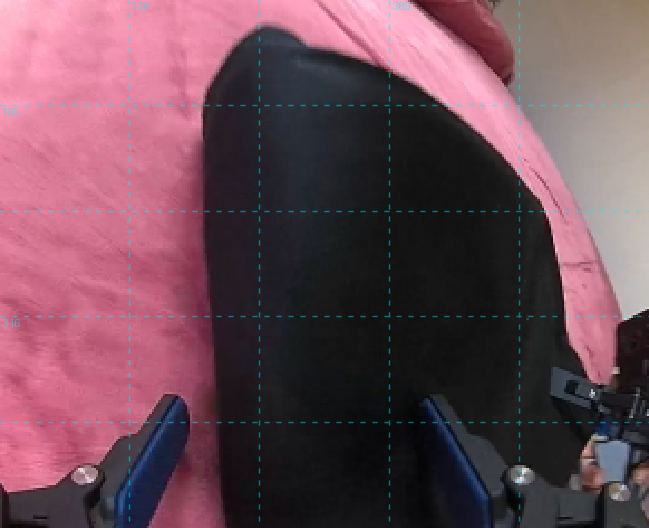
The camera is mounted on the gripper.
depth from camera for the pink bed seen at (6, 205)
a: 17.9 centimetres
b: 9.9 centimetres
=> b
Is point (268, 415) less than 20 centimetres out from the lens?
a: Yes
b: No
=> a
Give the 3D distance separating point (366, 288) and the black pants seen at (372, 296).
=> 0.4 centimetres
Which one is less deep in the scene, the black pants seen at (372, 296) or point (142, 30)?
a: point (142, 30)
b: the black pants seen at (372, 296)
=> b
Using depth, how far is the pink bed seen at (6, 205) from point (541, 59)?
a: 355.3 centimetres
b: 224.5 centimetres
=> b
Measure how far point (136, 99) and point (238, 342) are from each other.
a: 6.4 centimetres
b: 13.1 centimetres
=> b
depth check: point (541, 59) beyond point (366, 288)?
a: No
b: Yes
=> b
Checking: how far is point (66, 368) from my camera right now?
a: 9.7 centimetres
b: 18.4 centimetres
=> a
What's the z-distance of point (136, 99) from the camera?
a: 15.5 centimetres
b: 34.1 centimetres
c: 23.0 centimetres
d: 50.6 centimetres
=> a
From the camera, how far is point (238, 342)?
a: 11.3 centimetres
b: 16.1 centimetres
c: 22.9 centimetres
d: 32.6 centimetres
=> a
